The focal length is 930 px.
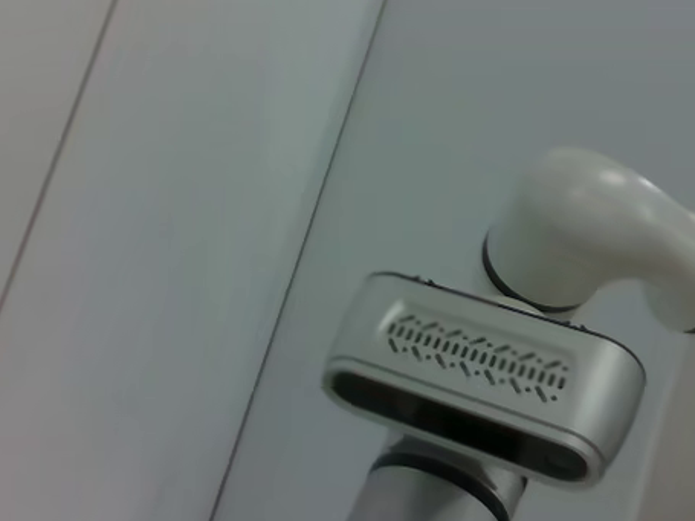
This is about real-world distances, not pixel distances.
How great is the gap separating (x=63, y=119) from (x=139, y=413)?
0.273m

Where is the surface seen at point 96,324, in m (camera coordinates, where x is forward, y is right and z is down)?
(0.705, -0.190, 0.049)

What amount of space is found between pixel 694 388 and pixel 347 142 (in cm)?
92.9

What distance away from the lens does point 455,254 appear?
896mm

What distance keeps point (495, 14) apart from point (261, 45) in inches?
10.35

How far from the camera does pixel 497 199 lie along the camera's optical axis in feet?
2.935

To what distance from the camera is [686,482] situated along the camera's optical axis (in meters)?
1.557

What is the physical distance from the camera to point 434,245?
90.5cm

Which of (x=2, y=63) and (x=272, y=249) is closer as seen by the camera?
(x=2, y=63)

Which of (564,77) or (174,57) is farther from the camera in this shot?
(564,77)

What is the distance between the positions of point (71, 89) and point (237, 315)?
0.317 meters

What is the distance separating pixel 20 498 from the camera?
0.676 metres

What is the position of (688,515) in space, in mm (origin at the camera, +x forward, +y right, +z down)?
(1546, 560, 421)

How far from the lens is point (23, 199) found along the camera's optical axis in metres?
0.610

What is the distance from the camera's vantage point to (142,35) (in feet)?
2.201

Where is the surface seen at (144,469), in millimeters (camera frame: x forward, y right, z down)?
(807, -176, 182)

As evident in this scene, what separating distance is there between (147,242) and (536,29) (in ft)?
1.452

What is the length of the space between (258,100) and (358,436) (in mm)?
329

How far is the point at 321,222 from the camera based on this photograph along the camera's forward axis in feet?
3.111

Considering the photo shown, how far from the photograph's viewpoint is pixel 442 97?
0.935 meters
